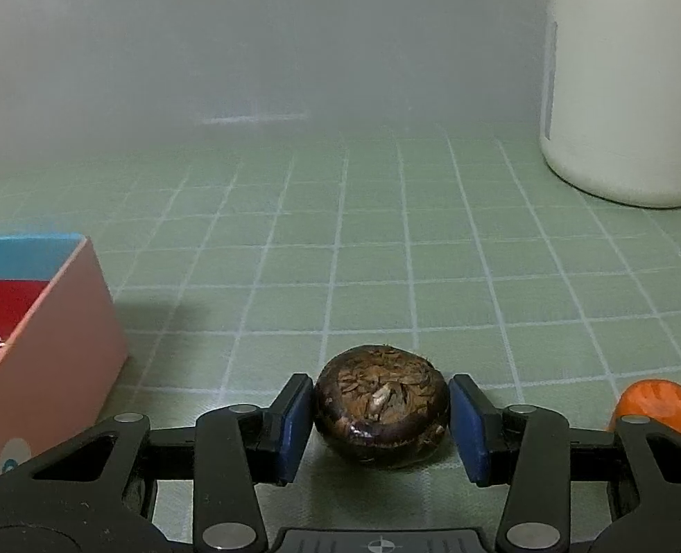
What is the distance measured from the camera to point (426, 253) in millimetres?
259

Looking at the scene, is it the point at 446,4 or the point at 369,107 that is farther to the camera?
the point at 369,107

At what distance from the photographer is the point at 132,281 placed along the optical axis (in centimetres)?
26.1

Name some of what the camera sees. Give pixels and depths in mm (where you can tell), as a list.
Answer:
- red box [57, 338]: 157 mm
- small orange fruit [657, 404]
- green checked tablecloth [452, 255]: 257 mm

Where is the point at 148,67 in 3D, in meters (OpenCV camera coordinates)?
(-0.165, -0.174, 0.392)

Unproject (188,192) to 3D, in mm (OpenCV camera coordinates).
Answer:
(-106, -57, 344)

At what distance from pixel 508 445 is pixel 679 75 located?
0.246 m

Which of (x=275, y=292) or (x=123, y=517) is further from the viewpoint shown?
(x=275, y=292)

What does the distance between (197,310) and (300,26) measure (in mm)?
245

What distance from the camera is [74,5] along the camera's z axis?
0.363 meters

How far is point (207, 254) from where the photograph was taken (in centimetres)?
27.6

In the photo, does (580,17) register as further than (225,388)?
Yes

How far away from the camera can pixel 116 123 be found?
16.63 inches

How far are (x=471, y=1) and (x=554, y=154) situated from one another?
136mm

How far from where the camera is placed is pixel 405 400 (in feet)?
0.451

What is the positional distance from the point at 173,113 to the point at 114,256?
18.3cm

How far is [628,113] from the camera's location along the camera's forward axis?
0.252 meters

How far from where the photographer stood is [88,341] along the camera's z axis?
7.01 inches
